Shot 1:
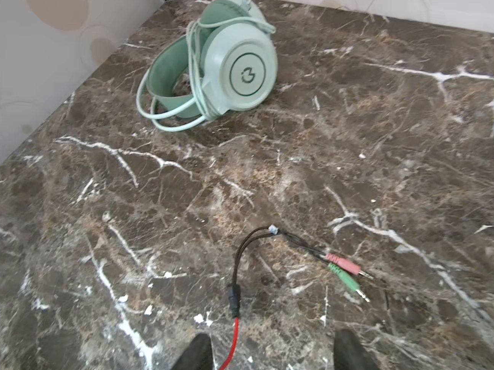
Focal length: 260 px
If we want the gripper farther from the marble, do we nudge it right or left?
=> left
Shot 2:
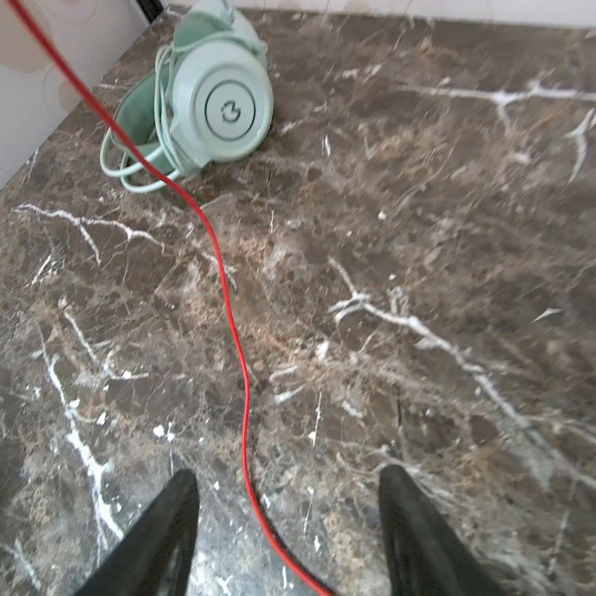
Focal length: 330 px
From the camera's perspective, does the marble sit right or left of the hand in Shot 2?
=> right
